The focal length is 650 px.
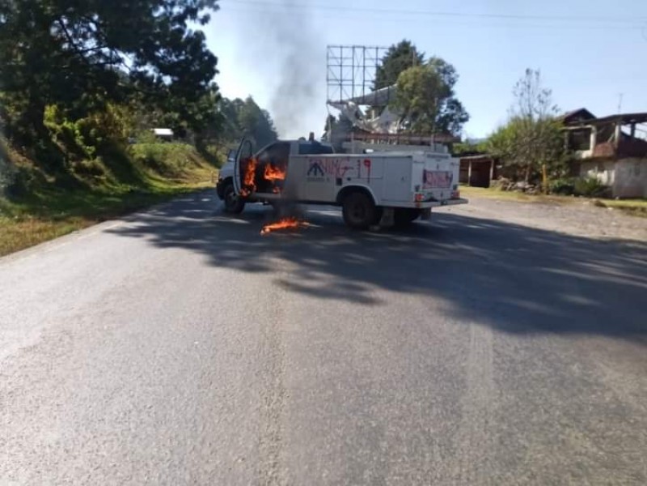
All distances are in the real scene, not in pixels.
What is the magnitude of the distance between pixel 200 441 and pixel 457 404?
1.71 m

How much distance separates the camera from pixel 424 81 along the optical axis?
49188 millimetres

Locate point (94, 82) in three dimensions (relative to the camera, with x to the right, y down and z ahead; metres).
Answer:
(-7.57, -5.30, 21.30)

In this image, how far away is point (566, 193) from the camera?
31.7m

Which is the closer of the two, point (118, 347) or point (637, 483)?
point (637, 483)

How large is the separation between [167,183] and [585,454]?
34.5 m

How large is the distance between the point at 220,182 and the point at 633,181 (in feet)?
70.6

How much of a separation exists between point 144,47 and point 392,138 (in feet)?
31.0

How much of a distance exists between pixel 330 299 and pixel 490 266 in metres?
3.52

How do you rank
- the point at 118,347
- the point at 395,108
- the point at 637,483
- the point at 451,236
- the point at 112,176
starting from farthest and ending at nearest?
the point at 395,108 → the point at 112,176 → the point at 451,236 → the point at 118,347 → the point at 637,483

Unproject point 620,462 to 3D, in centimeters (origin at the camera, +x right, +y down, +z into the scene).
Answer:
(165, 121, 358)

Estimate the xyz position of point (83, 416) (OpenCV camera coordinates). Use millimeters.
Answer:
(-1502, 1087, 4043)

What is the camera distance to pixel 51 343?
18.1ft

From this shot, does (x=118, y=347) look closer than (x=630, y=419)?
No

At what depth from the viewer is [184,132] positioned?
26312mm

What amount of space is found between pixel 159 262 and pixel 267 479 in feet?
21.7

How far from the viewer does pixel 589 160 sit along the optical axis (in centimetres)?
3231

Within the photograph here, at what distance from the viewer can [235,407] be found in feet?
13.8

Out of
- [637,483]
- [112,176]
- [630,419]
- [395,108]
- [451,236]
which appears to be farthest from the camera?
[395,108]

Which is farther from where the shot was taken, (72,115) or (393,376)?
(72,115)

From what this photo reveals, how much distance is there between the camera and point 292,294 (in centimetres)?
743

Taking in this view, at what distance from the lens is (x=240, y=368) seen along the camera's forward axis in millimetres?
4910

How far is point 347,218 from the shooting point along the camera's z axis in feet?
45.1
